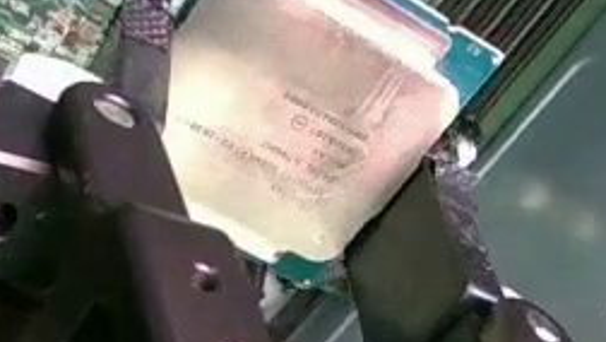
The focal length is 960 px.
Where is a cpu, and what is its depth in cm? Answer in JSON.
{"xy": [318, 119], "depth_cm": 14.4}
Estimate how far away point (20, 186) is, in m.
0.103
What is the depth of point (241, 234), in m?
0.156
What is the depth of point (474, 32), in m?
0.311
